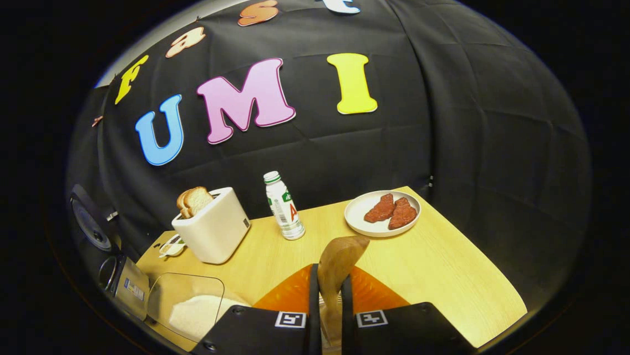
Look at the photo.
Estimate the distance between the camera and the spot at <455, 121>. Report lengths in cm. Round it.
The camera is 53 cm from the spot at <455, 121>.
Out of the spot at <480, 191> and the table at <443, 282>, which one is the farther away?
Probably the spot at <480, 191>.
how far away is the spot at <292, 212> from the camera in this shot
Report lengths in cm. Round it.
Approximately 43 cm.
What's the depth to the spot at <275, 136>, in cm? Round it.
The depth is 61 cm.
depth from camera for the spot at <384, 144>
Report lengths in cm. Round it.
Somewhere near 66 cm.
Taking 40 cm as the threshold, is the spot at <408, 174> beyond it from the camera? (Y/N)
Y.
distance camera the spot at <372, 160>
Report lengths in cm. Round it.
The camera is 67 cm from the spot at <372, 160>.
